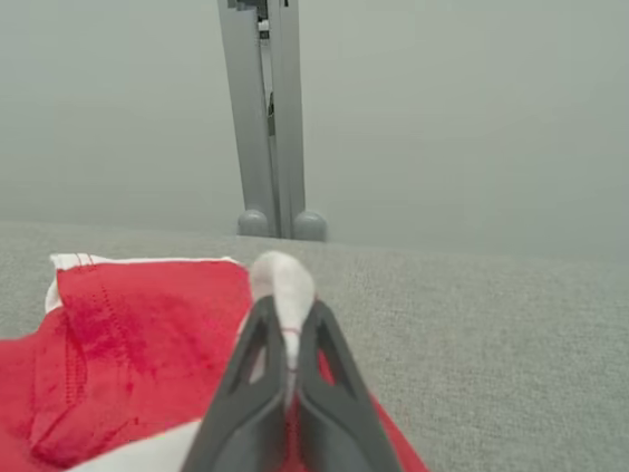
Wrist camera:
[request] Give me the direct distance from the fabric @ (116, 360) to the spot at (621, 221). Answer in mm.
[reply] around 563mm
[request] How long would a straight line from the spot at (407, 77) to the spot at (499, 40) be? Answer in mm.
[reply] around 88mm
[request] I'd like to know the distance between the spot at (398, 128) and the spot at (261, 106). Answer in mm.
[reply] around 150mm
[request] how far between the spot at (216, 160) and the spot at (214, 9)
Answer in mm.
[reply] around 164mm
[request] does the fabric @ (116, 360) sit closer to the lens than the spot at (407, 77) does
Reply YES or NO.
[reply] YES
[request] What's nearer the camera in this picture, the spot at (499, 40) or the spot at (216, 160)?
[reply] the spot at (499, 40)
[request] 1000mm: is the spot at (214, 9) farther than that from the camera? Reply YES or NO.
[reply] NO
